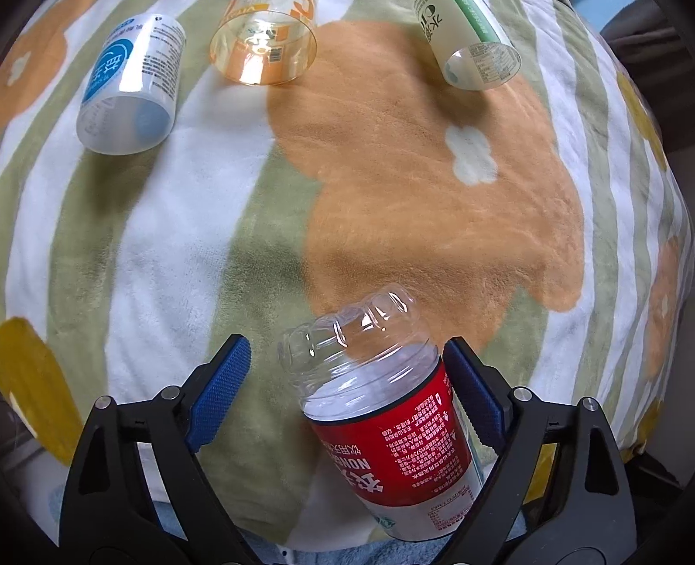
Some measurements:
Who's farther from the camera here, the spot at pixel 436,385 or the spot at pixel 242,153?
The spot at pixel 242,153

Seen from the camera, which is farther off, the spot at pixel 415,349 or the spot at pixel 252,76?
The spot at pixel 252,76

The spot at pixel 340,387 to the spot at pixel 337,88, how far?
~15.9 centimeters

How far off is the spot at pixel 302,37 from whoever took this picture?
~10.1 centimeters

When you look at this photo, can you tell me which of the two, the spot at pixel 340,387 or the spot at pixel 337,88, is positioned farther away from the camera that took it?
The spot at pixel 337,88

